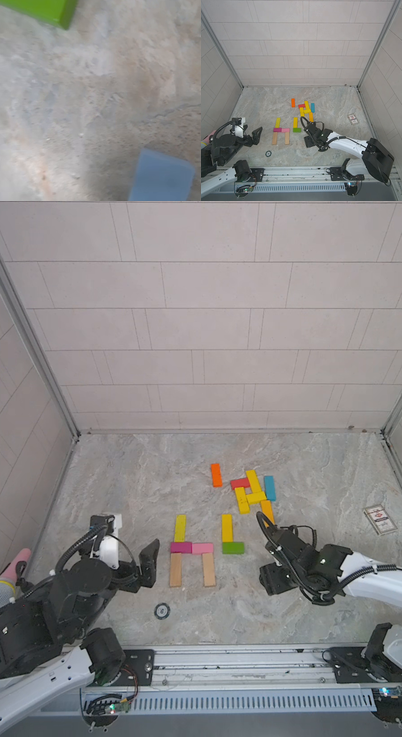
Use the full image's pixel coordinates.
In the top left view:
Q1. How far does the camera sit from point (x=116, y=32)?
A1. 5.3 inches

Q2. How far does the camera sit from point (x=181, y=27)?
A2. 5.0 inches

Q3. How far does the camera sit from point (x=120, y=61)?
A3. 5.3 inches

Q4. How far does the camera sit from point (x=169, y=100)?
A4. 5.0 inches

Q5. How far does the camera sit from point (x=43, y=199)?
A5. 5.7 inches

